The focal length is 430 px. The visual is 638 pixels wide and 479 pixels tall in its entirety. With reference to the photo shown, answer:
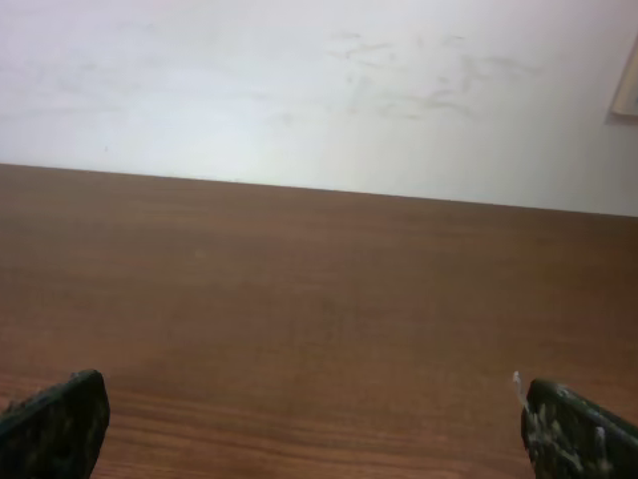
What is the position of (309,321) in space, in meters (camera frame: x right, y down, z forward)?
(-0.009, 0.071, 0.378)

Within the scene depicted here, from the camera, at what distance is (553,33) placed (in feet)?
1.684

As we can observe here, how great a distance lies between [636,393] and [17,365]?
18.26 inches

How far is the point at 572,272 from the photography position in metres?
0.473

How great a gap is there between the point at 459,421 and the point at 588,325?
188mm

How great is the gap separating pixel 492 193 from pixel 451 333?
1.026 feet

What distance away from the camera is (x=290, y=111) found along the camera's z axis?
0.580 metres

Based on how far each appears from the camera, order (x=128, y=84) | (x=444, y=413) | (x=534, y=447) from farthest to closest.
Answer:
(x=128, y=84)
(x=444, y=413)
(x=534, y=447)

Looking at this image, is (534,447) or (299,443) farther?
(299,443)

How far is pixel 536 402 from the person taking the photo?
0.090m

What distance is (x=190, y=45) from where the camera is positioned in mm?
549

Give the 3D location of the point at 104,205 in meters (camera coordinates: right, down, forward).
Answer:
(-0.274, -0.043, 0.548)

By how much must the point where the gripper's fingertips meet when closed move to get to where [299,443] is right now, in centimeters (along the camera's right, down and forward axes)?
(-1.2, 9.5, 17.9)

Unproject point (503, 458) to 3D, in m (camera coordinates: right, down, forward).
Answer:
(0.117, 0.139, 0.273)

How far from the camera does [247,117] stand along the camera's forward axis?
58.8 cm

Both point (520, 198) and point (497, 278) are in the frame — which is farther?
point (520, 198)

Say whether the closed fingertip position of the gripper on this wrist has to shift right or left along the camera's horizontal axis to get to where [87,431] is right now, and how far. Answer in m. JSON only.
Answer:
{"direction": "left", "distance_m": 0.047}

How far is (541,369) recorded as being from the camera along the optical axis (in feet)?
1.124

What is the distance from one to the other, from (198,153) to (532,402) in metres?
0.591

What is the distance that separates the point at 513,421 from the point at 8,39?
2.354ft

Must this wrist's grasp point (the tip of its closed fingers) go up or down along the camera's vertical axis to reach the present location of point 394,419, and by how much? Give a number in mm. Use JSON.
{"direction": "down", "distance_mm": 88}

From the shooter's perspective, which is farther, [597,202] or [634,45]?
[597,202]

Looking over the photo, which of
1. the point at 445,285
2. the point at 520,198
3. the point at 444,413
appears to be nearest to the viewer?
the point at 444,413

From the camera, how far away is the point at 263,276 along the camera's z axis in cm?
43.3

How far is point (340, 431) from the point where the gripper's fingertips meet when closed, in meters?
0.210

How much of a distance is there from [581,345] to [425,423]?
0.580 ft

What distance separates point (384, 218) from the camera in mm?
561
